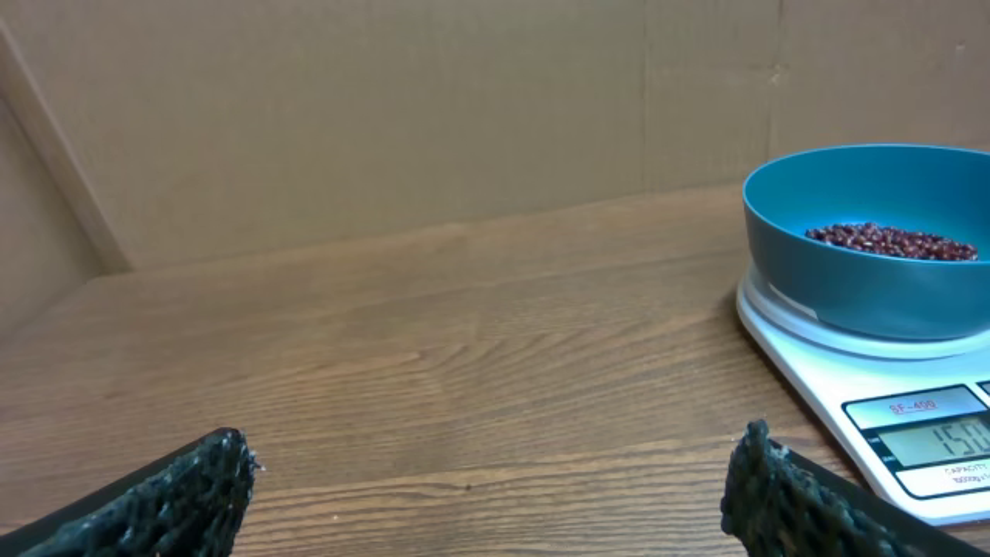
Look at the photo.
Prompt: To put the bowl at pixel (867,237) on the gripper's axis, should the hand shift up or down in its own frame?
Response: Down.

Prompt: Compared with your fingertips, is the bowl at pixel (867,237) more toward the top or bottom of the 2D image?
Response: Top.

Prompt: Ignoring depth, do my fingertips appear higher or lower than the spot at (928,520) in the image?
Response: Higher.

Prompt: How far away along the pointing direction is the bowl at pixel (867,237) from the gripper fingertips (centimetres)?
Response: 25.1 centimetres.

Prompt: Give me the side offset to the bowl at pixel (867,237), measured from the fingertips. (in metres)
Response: Right 0.254 metres.

